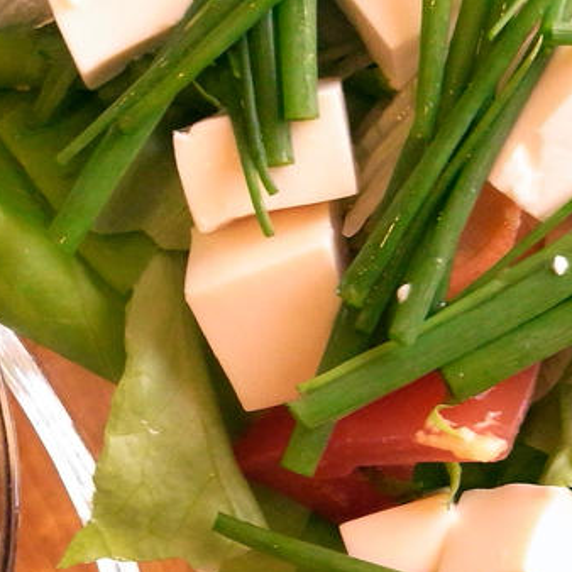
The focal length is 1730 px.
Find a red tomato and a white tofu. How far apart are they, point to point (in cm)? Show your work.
Red tomato: pixel (388, 442), depth ≈ 21.3 cm
White tofu: pixel (266, 300), depth ≈ 21.0 cm
Gap in the image plane ≈ 2.3 cm
Depth gap = 21.3 - 21.0 = 0.3 cm
Straight-line distance = √(gap in the image plane² + depth gap²) = √(2.3² + 0.3²) = 2.3 cm
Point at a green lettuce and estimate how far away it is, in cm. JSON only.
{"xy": [165, 442], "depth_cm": 21.5}
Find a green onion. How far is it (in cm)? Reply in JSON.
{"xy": [236, 21], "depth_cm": 20.1}
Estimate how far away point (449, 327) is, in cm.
20.5
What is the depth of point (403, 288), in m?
0.204
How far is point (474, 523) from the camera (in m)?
0.212
